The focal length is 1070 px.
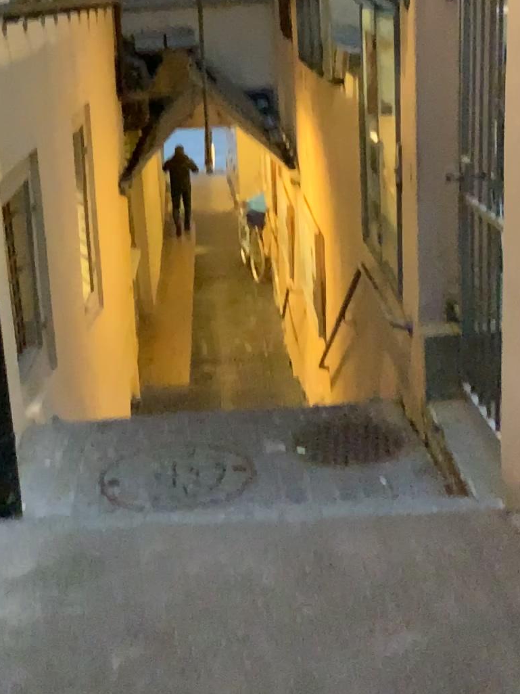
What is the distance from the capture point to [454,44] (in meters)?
4.20

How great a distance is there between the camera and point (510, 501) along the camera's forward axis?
10.8 ft

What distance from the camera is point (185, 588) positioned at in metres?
2.67

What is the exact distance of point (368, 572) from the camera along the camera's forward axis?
271 centimetres

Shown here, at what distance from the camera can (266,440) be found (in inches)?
190

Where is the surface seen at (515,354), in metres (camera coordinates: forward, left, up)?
(3.06, -0.72, -0.02)

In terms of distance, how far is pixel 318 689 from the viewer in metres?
2.24

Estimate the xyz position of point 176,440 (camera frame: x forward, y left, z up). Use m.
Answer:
(4.89, 0.38, -0.42)

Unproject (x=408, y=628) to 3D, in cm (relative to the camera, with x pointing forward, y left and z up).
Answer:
(245, -33, -62)

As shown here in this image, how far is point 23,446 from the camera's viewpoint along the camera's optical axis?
4.74 meters

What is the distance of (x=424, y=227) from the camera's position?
182 inches

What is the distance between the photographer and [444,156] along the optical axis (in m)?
4.38
